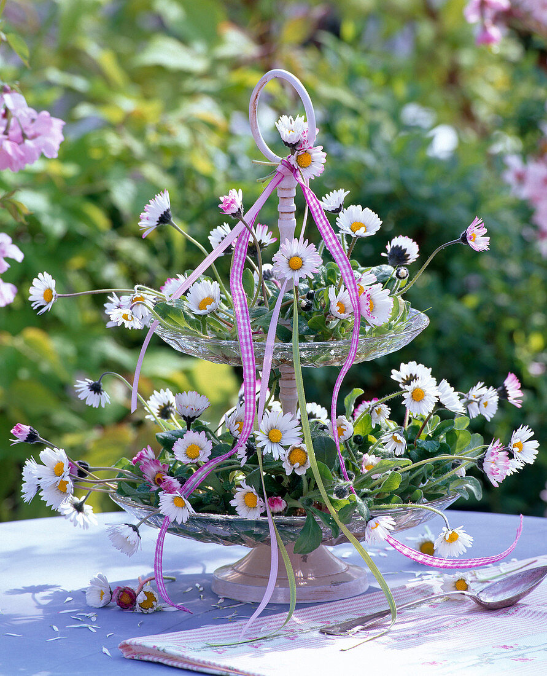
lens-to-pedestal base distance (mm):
853
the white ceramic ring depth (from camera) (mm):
825
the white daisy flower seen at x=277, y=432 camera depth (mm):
765
